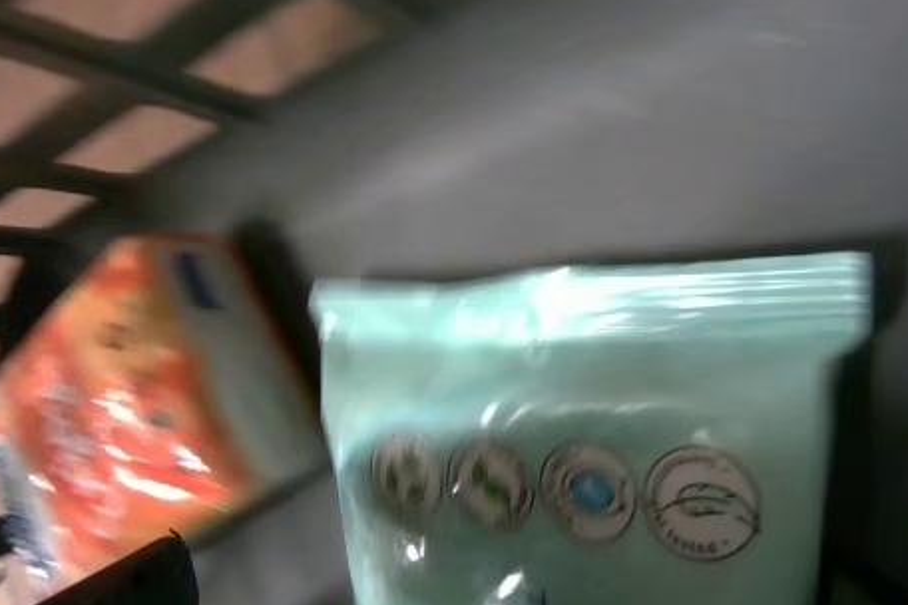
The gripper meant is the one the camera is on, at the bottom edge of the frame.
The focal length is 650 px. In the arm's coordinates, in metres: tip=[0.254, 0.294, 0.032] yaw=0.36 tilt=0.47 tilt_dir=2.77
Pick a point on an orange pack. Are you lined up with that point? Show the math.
Orange pack: pixel (130, 404)
Where the gripper would land: (499, 559)
Error right in the image ≈ -0.079 m
Error up in the image ≈ 0.016 m
Image right, in the arm's axes = (cos(yaw), sin(yaw)) = (cos(0.36), sin(0.36)) = (0.936, 0.352)
Image up, in the arm's axes = (-sin(yaw), cos(yaw)) = (-0.352, 0.936)
Move = error right · image right + error up · image up = -0.079 · (0.936, 0.352) + 0.016 · (-0.352, 0.936) = (-0.080, -0.013) m
Target = tip + move = (0.254, 0.294) + (-0.080, -0.013) = (0.174, 0.281) m
Length of the move = √((-0.080)² + (-0.013)²) = 0.081 m
Lined up (within 0.02 m)? 0.081 ≥ 0.02, so no
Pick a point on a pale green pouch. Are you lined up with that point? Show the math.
Pale green pouch: pixel (588, 466)
Where the gripper would land: (499, 559)
Error right in the image ≈ 0.014 m
Error up in the image ≈ 0.016 m
Image right, in the arm's axes = (cos(yaw), sin(yaw)) = (cos(0.36), sin(0.36)) = (0.936, 0.352)
Image up, in the arm's axes = (-sin(yaw), cos(yaw)) = (-0.352, 0.936)
Move = error right · image right + error up · image up = 0.014 · (0.936, 0.352) + 0.016 · (-0.352, 0.936) = (0.007, 0.020) m
Target = tip + move = (0.254, 0.294) + (0.007, 0.020) = (0.261, 0.314) m
Length of the move = √(0.007² + 0.020²) = 0.021 m
Lined up (within 0.02 m)? 0.021 ≥ 0.02, so no
